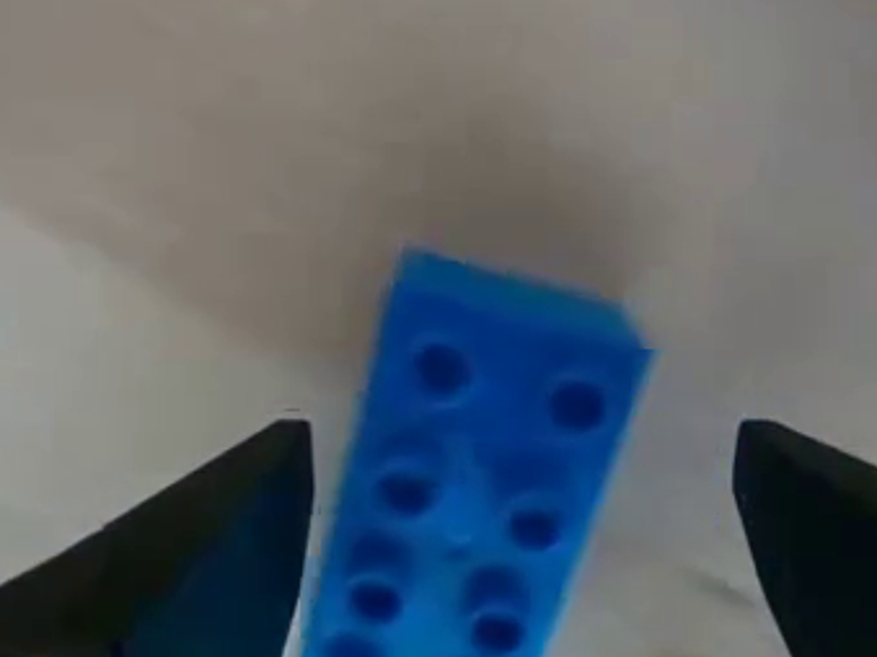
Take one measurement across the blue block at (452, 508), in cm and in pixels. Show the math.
True size ≈ 3.1 cm
Endpoints: (342, 479), (582, 543)
Size in the image = √((582 − 342)² + (543 − 479)²) = 248 px
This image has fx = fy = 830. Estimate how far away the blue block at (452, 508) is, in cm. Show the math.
Distance from the camera = focal length × true size ÷ size in the image = 830 × 3.1 ÷ 248 = 10.4 cm
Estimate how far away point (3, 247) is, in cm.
11.7
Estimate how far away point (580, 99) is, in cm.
10.7
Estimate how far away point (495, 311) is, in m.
0.10
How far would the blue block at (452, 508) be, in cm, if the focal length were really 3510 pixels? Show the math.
Distance from the camera = focal length × true size ÷ size in the image = 3510 × 3.1 ÷ 248 = 43.9 cm
